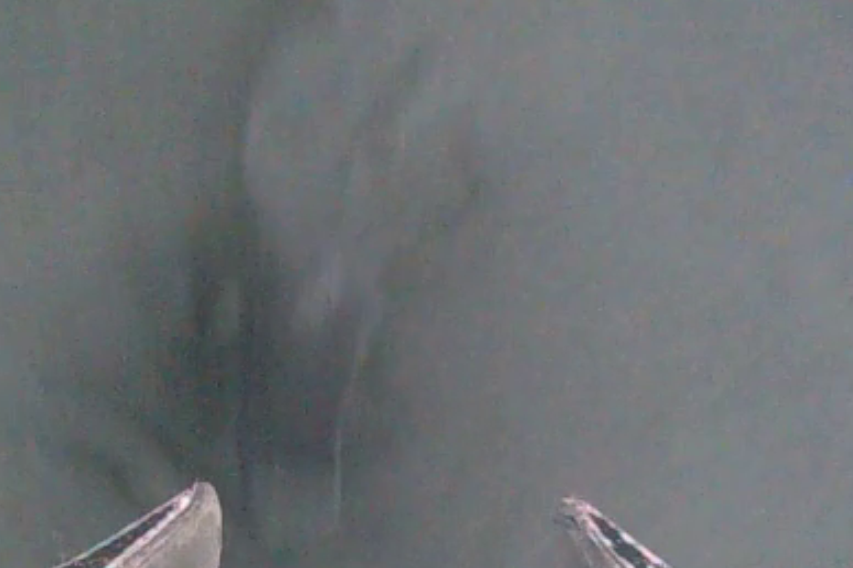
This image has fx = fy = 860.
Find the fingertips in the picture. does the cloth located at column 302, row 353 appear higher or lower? In the picture, the cloth located at column 302, row 353 appears higher than the fingertips.
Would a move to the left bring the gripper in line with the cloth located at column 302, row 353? yes
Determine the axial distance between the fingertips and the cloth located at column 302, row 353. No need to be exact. 10 cm from the fingertips.
